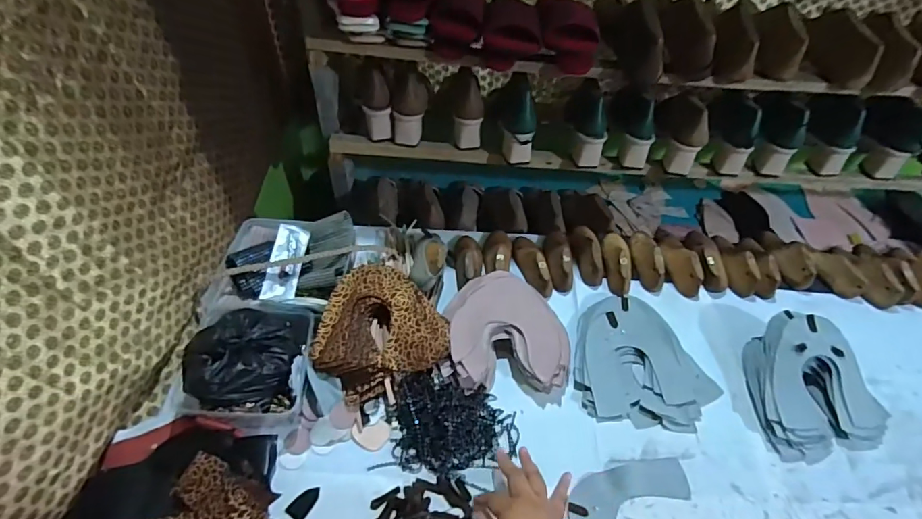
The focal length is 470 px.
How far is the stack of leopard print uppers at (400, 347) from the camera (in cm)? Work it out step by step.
Edge pixels: (317, 371), (415, 284)
Real size ≈ 19.6 cm
Size in the image = √((415 - 317)² + (371 - 284)²) = 131 px
Depth = focal length · real size / size in the image = 470 · 19.6 / 131 = 70.3 cm
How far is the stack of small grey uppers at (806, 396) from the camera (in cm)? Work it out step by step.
Edge pixels: (783, 310), (861, 450)
Real size ≈ 23.7 cm
Size in the image = √((861 - 783)² + (450 - 310)²) = 160 px
Depth = focal length · real size / size in the image = 470 · 23.7 / 160 = 69.6 cm
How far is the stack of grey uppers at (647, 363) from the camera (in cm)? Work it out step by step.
Edge pixels: (574, 386), (720, 387)
Real size ≈ 22.8 cm
Size in the image = √((720 - 574)² + (387 - 386)²) = 146 px
Depth = focal length · real size / size in the image = 470 · 22.8 / 146 = 73.4 cm
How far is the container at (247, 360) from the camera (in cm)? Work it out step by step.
Edge pixels: (181, 368), (305, 368)
Real size ≈ 17.4 cm
Size in the image = 305 - 181 = 124 px
Depth = focal length · real size / size in the image = 470 · 17.4 / 124 = 66.0 cm
